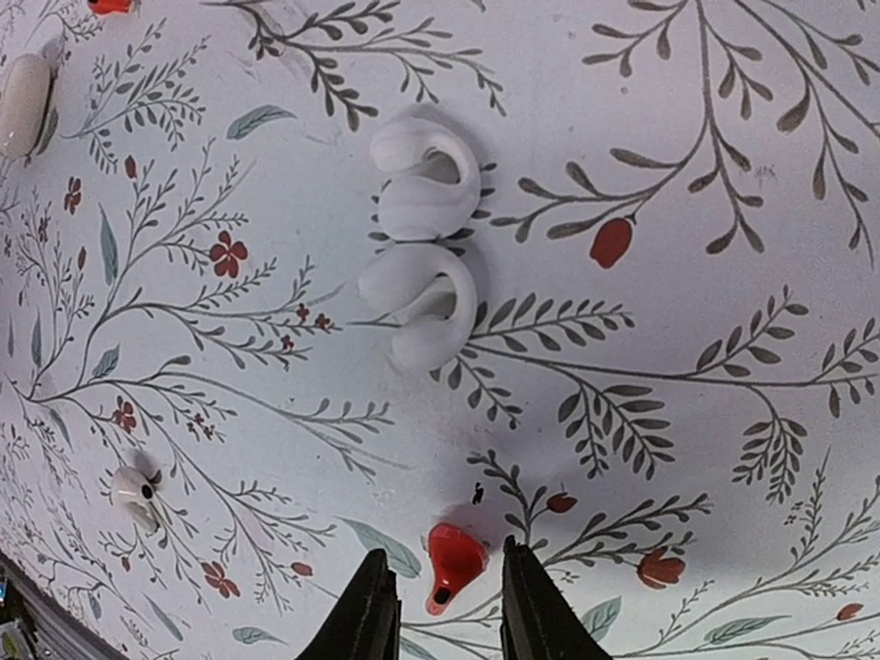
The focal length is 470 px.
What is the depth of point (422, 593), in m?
0.118
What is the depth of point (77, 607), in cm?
22.0
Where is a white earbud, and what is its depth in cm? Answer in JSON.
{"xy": [420, 206], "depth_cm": 8.9}
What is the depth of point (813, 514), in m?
0.082
